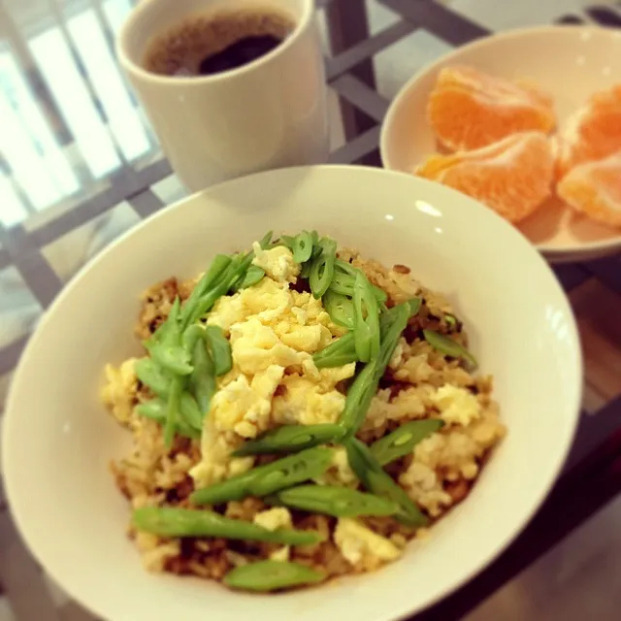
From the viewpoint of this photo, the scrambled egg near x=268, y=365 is 37.2 centimetres away.
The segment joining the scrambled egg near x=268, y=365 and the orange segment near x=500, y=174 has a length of 13.6 centimetres.
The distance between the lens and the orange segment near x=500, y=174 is 44.4 centimetres.
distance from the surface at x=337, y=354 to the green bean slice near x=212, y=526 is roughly 7.1 centimetres
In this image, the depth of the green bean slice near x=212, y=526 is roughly 35.5 centimetres.
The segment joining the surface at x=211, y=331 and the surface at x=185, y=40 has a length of 13.1 centimetres.
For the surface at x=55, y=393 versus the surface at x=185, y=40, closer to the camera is the surface at x=55, y=393.
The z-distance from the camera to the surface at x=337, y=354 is 37.8 centimetres.
